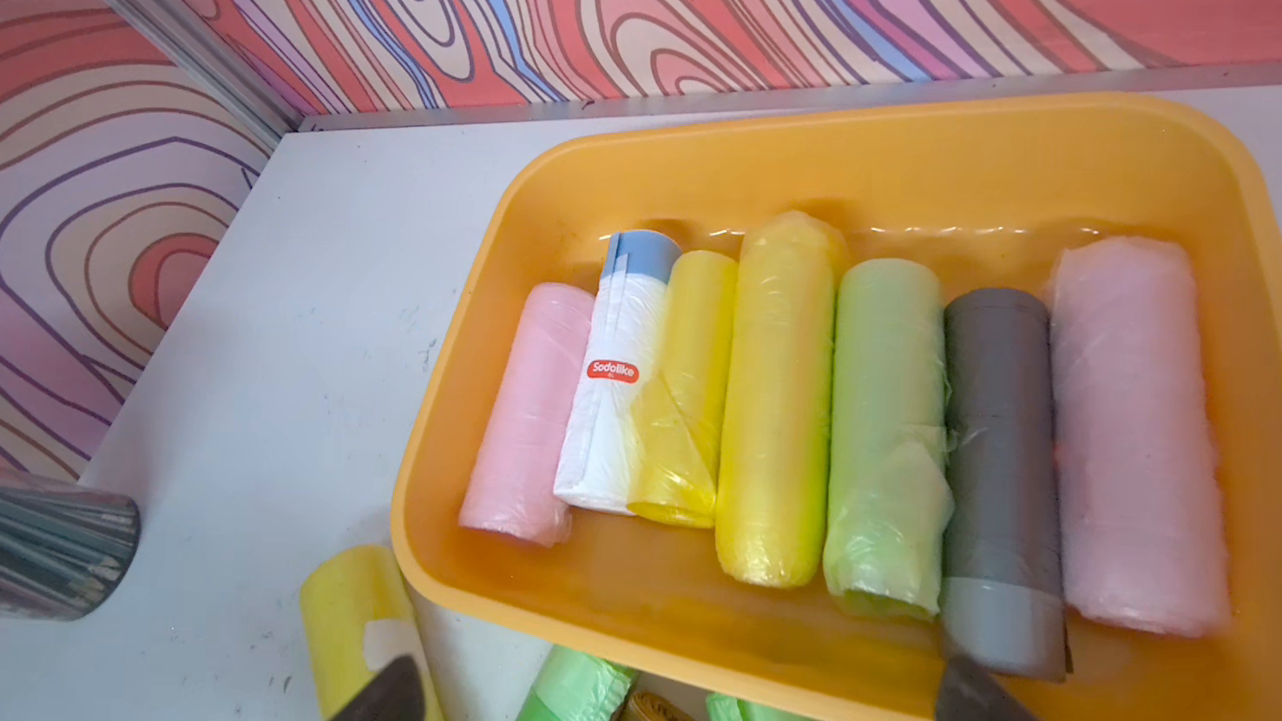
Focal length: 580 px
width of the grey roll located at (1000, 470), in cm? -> approx. 4.1 centimetres
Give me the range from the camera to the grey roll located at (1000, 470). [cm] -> approx. 23.3 centimetres
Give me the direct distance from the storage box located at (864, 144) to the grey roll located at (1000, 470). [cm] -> approx. 16.0 centimetres
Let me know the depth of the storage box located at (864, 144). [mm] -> approx. 297 millimetres
